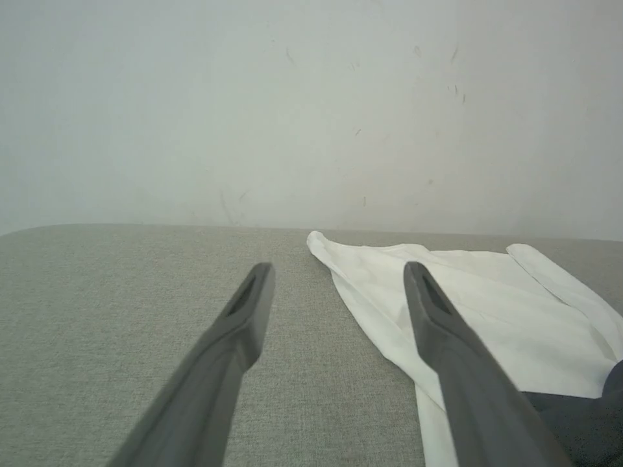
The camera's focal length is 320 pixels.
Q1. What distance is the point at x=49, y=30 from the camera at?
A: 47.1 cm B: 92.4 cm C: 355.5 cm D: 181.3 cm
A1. A

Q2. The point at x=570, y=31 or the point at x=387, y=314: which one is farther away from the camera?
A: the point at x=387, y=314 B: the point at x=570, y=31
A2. B

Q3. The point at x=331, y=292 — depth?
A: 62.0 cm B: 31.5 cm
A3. B

